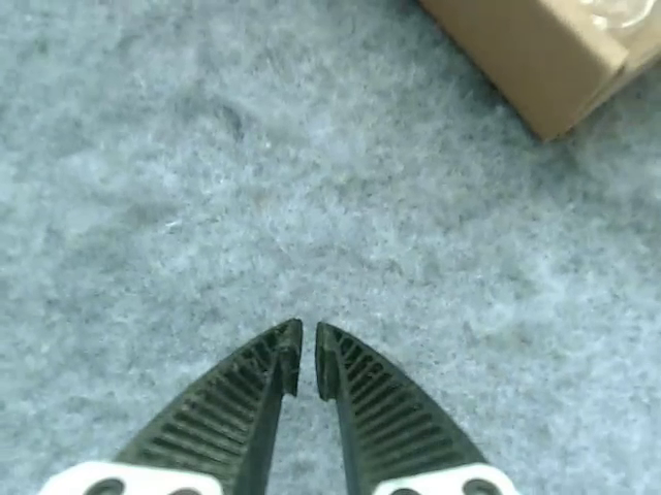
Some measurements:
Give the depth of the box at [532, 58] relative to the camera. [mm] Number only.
119

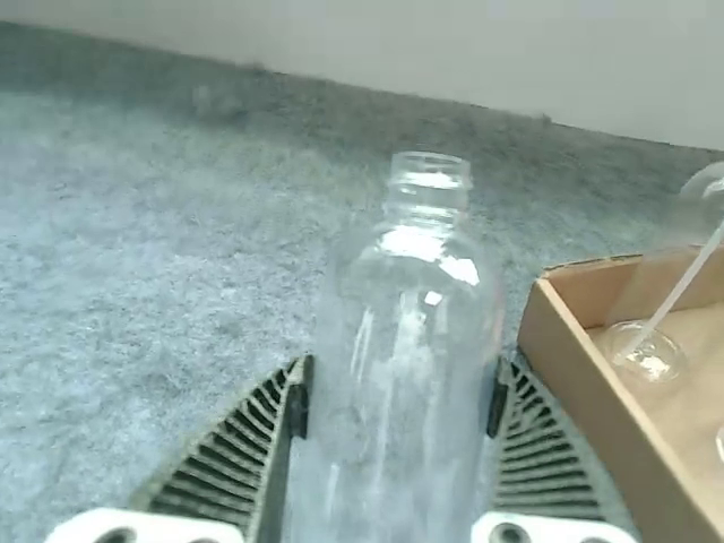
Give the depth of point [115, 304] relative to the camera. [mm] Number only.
245

